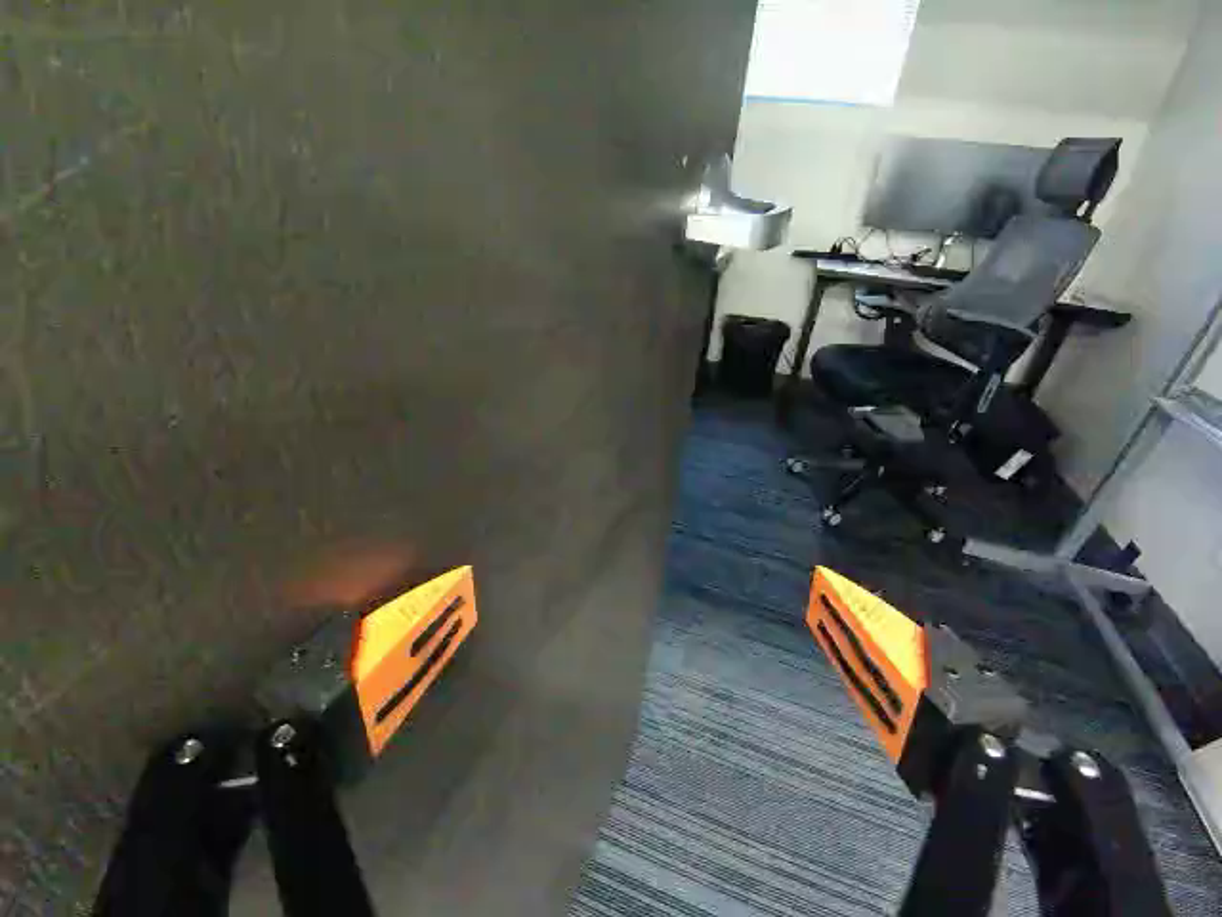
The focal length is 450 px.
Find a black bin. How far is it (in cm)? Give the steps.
Position in the image: (749, 354)
Edges: (720, 353), (777, 360)
Apparent span = sqrt((777 - 720)^2 + (360 - 353)^2) = 57 px
Real span ≈ 32.7 cm
Distance = focal length * real span / apparent span = 450 * 32.7 / 57 = 258.2 cm
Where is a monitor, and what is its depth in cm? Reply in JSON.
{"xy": [936, 184], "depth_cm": 204.3}
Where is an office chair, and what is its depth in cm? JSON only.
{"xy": [955, 335], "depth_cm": 147.5}
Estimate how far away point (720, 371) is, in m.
2.77
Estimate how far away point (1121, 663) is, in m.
1.14
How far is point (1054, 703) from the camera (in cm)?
112.9
